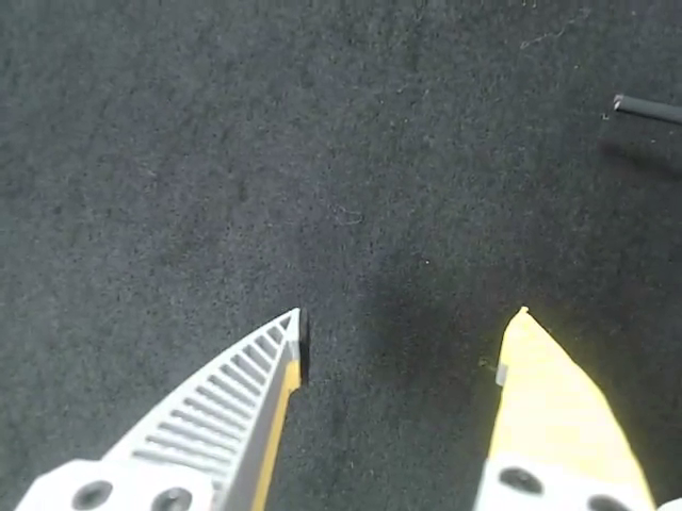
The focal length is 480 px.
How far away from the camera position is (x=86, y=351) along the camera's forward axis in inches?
6.63

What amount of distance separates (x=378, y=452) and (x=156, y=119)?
137 mm

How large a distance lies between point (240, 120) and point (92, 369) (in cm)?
10.0

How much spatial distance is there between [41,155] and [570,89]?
0.18 metres

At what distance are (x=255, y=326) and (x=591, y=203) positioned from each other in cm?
12.0

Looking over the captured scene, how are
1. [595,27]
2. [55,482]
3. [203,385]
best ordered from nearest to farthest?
[55,482] < [203,385] < [595,27]

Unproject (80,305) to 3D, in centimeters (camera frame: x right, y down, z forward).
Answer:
(-8.6, 1.9, 16.8)

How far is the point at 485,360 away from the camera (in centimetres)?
16.4

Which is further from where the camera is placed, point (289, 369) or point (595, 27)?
point (595, 27)

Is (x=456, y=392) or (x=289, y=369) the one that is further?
(x=456, y=392)

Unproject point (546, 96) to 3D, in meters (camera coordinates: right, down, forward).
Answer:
(0.072, -0.051, 0.162)

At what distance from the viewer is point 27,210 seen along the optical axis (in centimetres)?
16.8

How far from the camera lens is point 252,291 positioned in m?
0.17

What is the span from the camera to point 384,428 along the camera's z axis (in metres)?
0.17

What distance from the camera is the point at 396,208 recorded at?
16.4 cm

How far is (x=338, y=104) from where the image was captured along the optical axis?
0.538 ft

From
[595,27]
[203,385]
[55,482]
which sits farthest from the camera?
[595,27]

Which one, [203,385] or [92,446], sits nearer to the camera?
[203,385]

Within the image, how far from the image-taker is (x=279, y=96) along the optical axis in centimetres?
16.5

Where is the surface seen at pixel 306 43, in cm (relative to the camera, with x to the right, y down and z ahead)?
(-0.8, -7.0, 16.4)

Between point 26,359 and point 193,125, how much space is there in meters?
0.10

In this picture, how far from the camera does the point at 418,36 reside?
163 mm

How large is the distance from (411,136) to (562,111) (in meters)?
0.05
